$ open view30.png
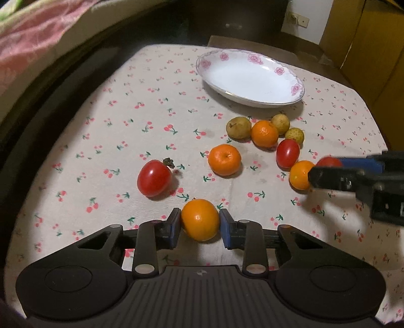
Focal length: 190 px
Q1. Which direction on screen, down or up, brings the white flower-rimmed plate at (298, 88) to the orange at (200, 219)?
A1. down

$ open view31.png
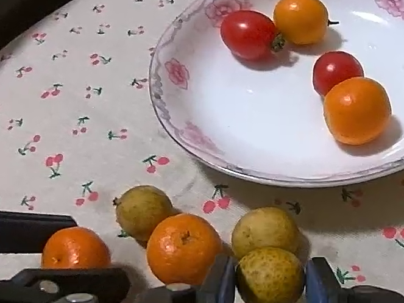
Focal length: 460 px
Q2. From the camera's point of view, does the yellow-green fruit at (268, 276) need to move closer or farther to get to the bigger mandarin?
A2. farther

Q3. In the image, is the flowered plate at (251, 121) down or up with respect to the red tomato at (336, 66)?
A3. down

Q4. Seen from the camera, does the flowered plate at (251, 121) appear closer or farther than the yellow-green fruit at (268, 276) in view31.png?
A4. farther

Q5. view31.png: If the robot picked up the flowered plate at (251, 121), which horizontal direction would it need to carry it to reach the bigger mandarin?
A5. right

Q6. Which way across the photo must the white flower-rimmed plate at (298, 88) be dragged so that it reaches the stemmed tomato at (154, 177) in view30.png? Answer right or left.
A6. left

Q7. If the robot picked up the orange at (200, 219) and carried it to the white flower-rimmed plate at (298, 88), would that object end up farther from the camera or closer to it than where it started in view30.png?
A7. farther

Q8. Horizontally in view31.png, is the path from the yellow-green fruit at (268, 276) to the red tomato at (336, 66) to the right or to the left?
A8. right

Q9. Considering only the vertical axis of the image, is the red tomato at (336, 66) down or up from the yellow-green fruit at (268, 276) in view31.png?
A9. up

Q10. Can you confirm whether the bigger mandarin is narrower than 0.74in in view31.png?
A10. nope

